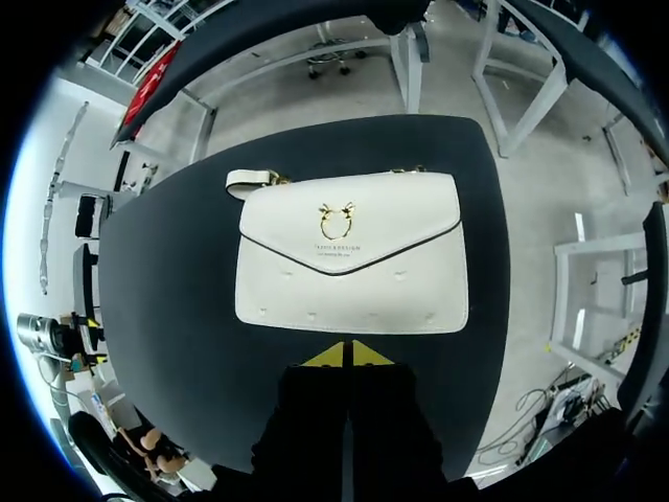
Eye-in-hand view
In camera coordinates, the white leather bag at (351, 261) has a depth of 6.2 in.
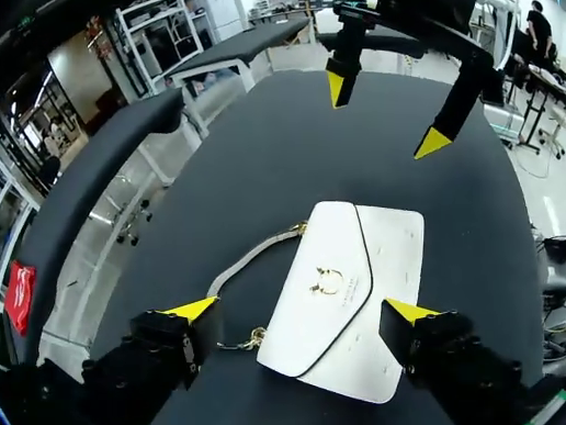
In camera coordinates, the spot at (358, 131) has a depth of 16.9 in.
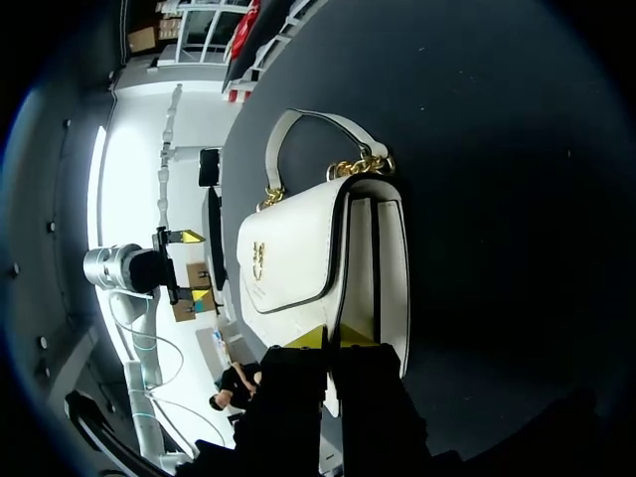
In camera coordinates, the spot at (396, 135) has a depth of 4.5 in.
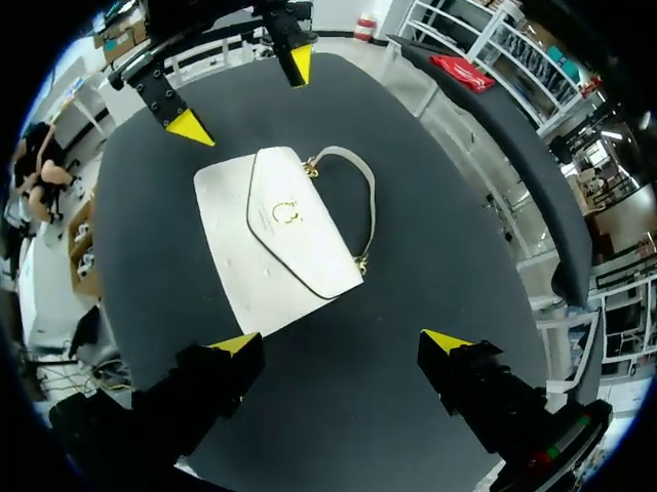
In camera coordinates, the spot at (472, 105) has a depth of 23.6 in.
